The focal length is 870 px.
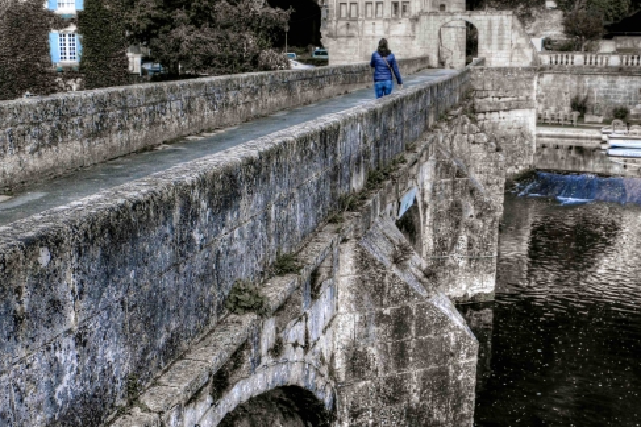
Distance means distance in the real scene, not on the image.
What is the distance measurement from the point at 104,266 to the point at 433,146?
12.9 meters

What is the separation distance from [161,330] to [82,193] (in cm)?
327

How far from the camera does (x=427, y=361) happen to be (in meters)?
9.36

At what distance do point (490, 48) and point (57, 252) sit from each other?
122 ft

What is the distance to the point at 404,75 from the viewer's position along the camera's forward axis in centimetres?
2799

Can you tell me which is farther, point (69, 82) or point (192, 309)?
point (69, 82)

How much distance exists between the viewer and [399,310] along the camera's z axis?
9.02 m

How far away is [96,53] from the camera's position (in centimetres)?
3108

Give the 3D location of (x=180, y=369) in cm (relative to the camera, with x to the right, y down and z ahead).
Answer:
(-70, 79, 437)

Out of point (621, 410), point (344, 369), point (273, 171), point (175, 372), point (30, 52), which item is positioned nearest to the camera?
point (175, 372)

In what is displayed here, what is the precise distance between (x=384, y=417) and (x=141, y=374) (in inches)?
217

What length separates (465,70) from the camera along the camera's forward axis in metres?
28.6

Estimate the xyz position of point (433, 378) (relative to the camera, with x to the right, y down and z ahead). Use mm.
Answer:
(1210, 1772, 9414)

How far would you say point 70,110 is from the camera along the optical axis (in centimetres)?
838

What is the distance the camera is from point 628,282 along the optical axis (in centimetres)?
1945

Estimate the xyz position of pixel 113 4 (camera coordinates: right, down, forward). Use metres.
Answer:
(-7.49, -7.56, 31.56)

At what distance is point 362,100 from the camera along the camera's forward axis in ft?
56.9

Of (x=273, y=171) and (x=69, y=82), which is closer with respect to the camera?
(x=273, y=171)

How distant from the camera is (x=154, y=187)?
13.7ft

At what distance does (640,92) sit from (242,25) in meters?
18.8

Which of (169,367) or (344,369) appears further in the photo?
(344,369)

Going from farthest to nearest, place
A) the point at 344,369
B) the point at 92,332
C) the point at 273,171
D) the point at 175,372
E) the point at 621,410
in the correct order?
the point at 621,410
the point at 344,369
the point at 273,171
the point at 175,372
the point at 92,332

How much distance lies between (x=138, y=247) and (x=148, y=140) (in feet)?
21.0
